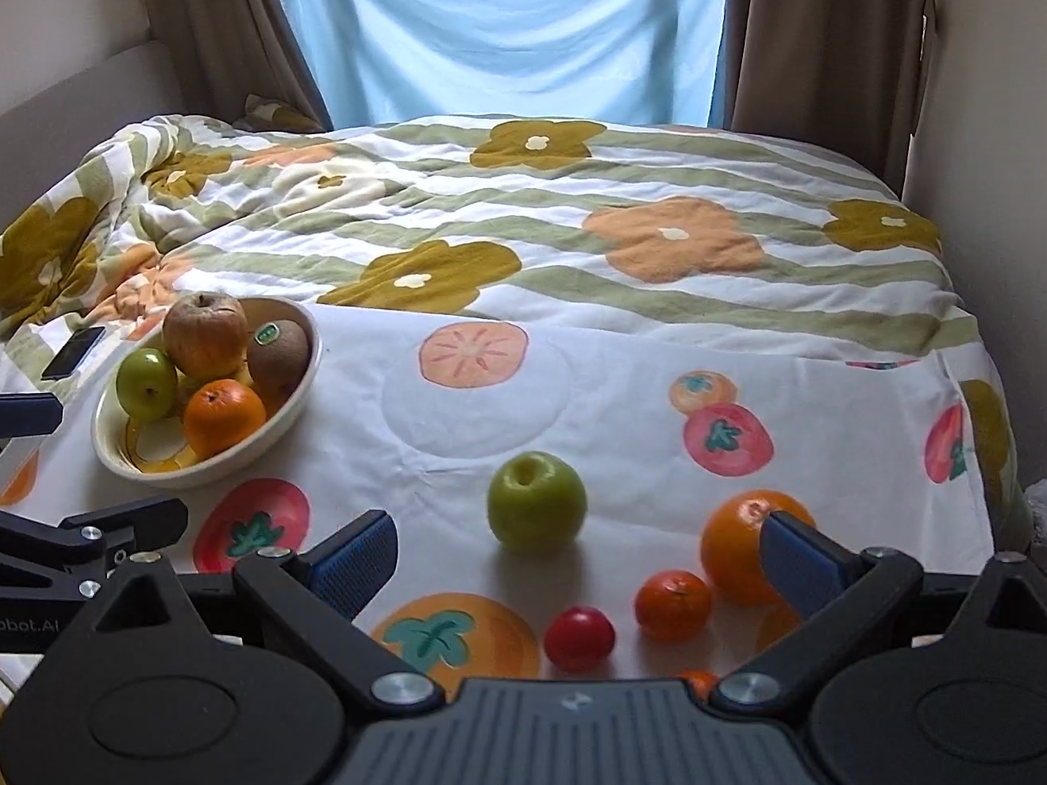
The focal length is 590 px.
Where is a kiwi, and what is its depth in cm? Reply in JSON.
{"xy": [277, 349], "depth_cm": 38.2}
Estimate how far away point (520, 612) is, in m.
0.285
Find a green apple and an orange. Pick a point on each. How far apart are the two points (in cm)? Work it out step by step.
Green apple: at (536, 503), depth ≈ 28.5 cm
Orange: at (731, 535), depth ≈ 27.1 cm
Difference in the image plane ≈ 9.5 cm
Depth difference = 28.5 - 27.1 = 1.4 cm
Total distance = √(difference in the image plane² + depth difference²) = √(9.5² + 1.4²) = 9.6 cm
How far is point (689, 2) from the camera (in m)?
1.333
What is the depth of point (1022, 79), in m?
0.731
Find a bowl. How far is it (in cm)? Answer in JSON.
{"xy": [109, 424], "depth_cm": 34.9}
